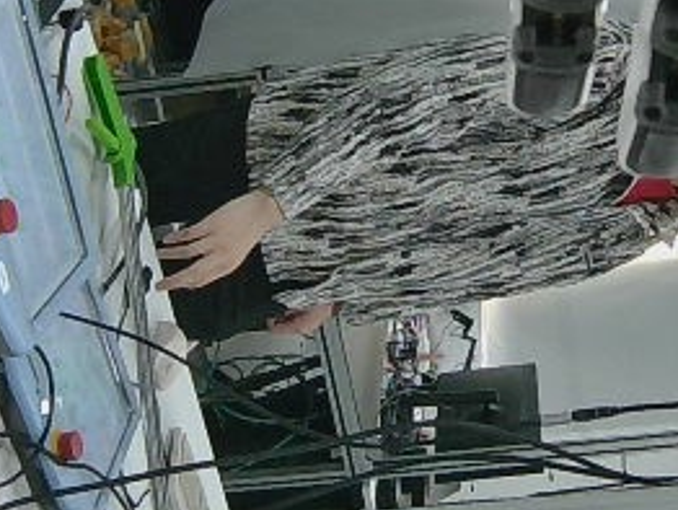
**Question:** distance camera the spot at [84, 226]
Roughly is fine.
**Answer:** around 116 centimeters

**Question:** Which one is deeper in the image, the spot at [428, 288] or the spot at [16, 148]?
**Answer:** the spot at [428, 288]

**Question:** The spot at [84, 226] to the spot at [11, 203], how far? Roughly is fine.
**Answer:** around 18 centimeters

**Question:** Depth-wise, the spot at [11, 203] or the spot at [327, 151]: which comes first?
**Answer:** the spot at [11, 203]

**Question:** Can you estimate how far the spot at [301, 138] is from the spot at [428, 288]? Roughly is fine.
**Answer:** around 32 centimeters

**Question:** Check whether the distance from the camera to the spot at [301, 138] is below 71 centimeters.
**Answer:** no

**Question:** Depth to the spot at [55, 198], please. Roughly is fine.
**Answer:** around 111 centimeters

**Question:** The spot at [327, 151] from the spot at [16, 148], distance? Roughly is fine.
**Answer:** around 73 centimeters

